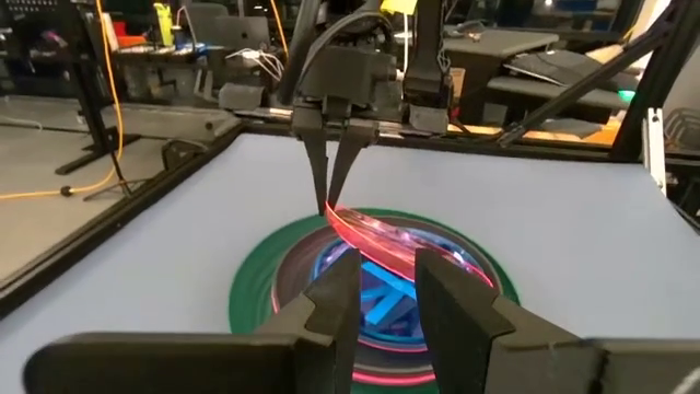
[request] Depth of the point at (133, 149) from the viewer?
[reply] 104.1 inches
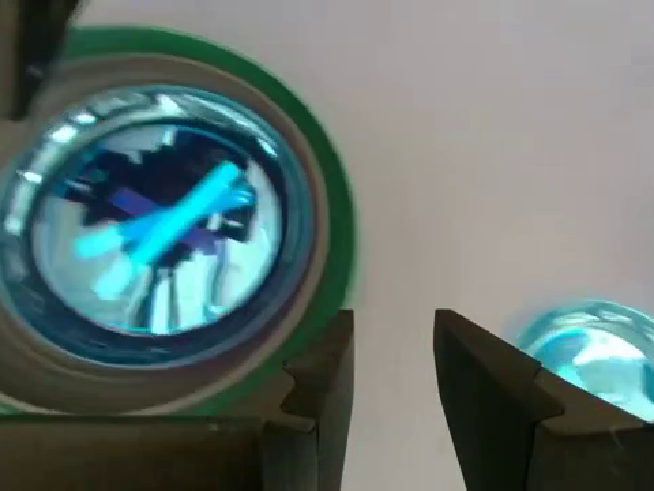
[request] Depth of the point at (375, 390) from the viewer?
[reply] 10.1 inches
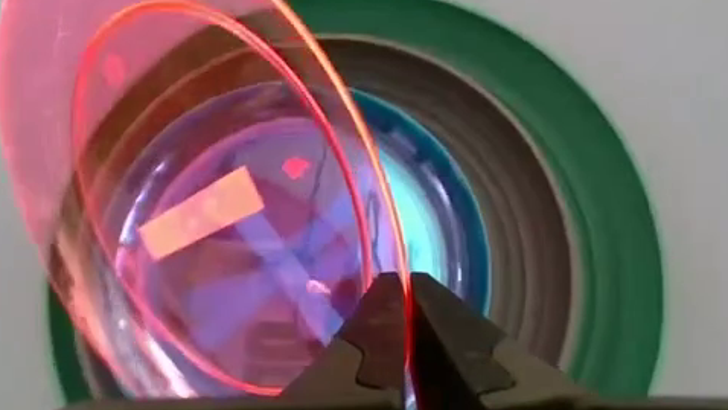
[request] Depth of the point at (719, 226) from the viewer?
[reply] 9.8 inches
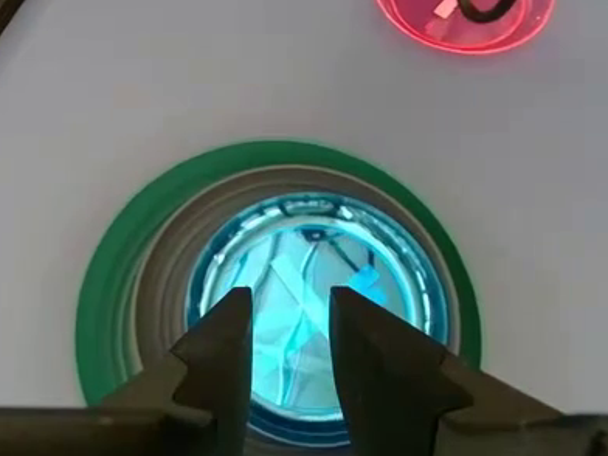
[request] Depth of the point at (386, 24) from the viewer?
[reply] 18.0 inches
